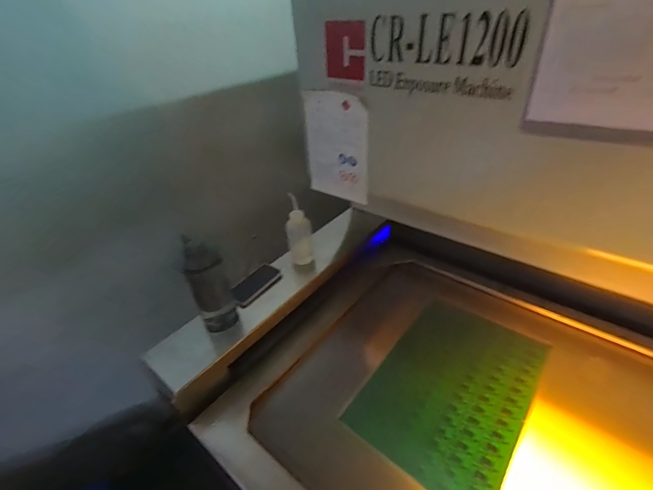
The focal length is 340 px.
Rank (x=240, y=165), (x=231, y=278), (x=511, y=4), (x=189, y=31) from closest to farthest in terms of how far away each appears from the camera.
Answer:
(x=511, y=4) → (x=189, y=31) → (x=240, y=165) → (x=231, y=278)

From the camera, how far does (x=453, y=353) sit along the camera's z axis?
845 millimetres

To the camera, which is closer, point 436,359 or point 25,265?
point 25,265

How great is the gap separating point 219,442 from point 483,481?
526 millimetres

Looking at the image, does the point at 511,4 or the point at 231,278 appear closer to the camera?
the point at 511,4

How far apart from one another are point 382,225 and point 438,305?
35.2cm

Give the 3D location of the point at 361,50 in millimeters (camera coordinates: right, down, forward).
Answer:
(77, -423, 735)

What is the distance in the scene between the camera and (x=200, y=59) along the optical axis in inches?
34.72

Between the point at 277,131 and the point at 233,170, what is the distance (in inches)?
9.01

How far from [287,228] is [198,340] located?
1.206 feet

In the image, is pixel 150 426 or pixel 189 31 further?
pixel 150 426

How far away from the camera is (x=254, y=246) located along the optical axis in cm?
146.4

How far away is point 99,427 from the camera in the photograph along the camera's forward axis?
120.1 centimetres

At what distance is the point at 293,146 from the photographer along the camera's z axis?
136.8 cm

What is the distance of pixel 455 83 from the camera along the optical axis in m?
0.651

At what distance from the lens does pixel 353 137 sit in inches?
34.26

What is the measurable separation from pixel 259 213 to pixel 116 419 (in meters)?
0.937

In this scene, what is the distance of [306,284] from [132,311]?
54.5cm

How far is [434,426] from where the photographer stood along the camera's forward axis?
72.1 cm

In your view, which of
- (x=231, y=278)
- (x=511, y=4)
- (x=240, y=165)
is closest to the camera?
(x=511, y=4)

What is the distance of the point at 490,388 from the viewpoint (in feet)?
2.565

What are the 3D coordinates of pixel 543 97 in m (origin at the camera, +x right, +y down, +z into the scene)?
(0.365, -0.248, 0.569)

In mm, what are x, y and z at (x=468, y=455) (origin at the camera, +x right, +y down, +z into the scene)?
(283, 418, 672)
